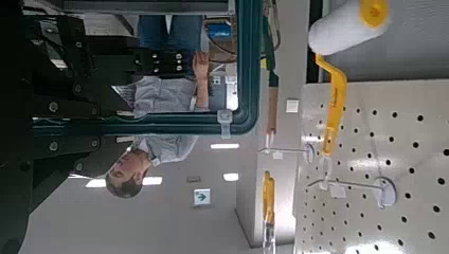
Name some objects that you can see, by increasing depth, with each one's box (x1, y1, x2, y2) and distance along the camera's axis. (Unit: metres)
1. yellow paint roller: [309, 0, 390, 157]; 0.184 m
2. white pegboard: [295, 79, 449, 254]; 0.261 m
3. white pegboard hook: [307, 177, 397, 210]; 0.280 m
4. green exit sign: [194, 188, 211, 206]; 3.368 m

